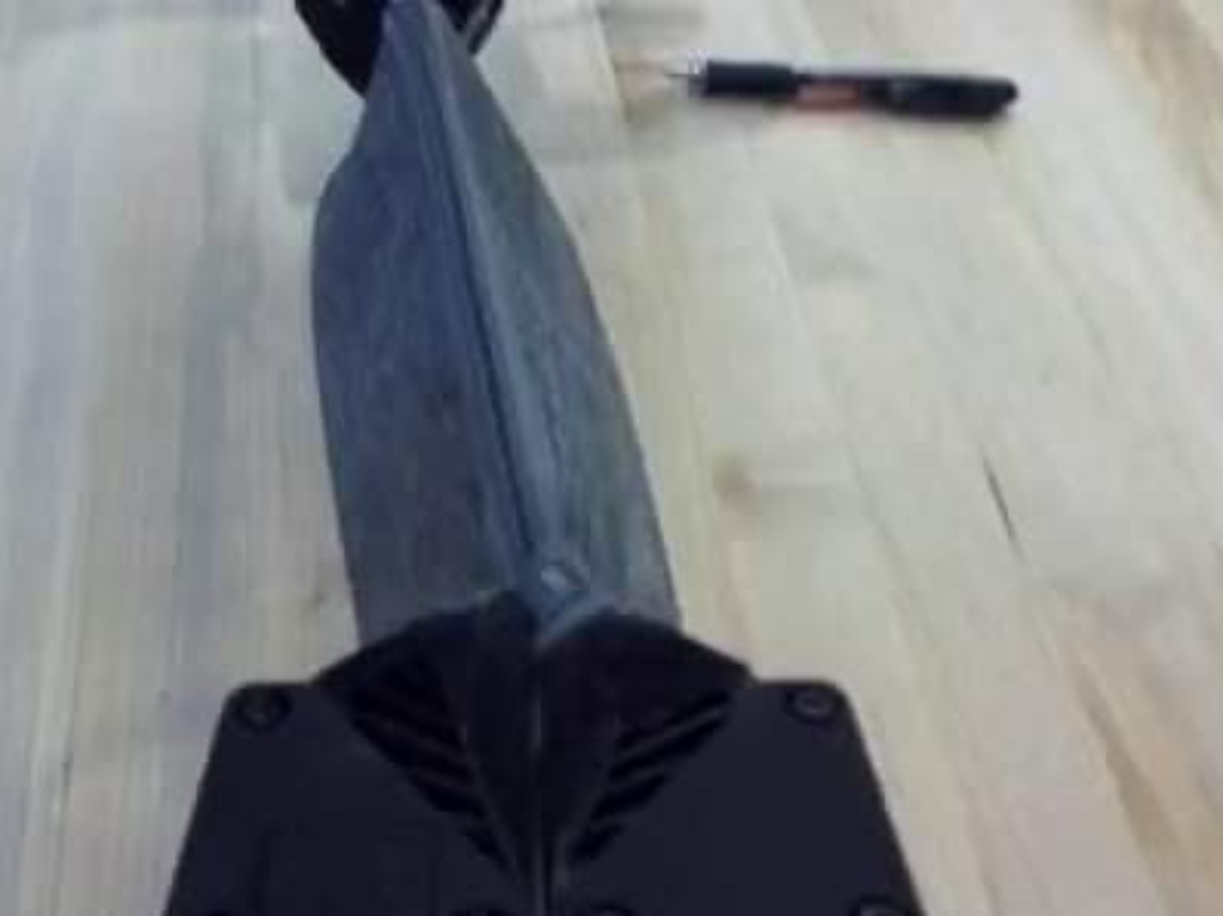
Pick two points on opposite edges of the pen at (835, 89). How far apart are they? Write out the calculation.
True size ≈ 13.3 cm
Edges: (683, 81), (1014, 100)
Size in pixels = √((1014 − 683)² + (100 − 81)²) = 332 px
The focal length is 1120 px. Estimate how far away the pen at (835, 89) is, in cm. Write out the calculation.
Depth = focal length × true size / size in pixels = 1120 × 13.3 / 332 = 44.9 cm
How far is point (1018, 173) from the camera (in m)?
0.437
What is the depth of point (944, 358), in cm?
38.2
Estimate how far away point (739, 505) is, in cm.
34.1
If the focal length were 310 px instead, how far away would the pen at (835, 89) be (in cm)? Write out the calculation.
Depth = focal length × true size / size in pixels = 310 × 13.3 / 332 = 12.4 cm
